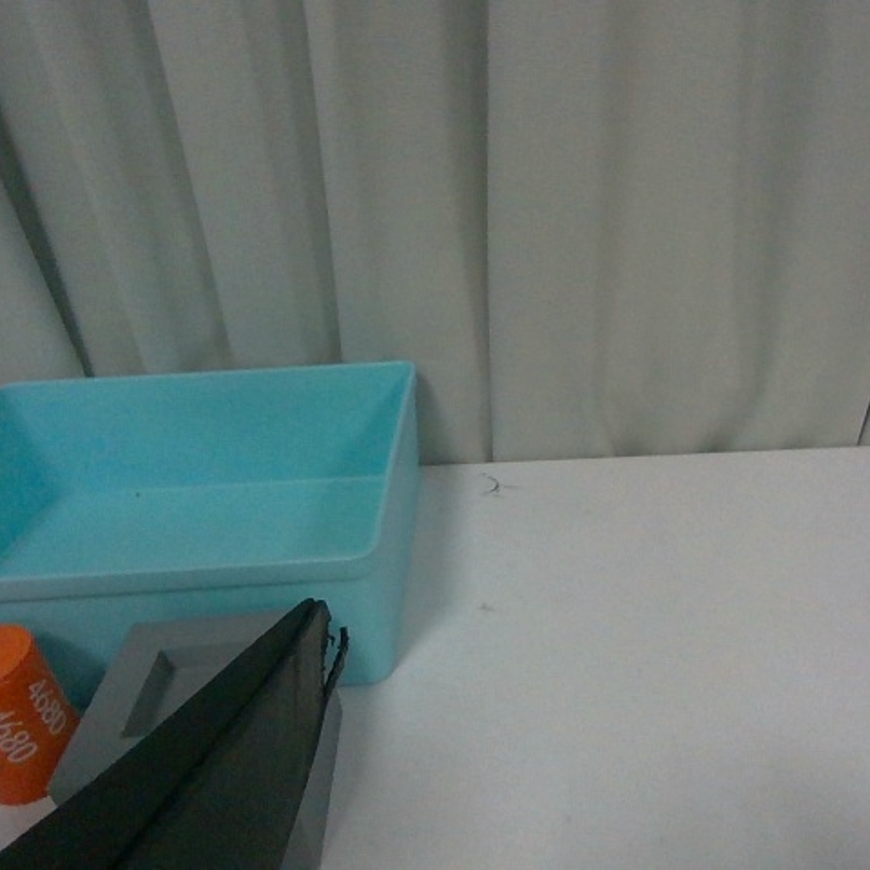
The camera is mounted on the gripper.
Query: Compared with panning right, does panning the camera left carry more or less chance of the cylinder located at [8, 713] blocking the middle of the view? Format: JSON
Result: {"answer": "more"}
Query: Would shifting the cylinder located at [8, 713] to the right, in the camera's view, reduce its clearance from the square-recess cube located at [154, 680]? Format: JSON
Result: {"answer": "yes"}
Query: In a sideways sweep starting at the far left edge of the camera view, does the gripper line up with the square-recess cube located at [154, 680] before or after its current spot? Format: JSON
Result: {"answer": "before"}
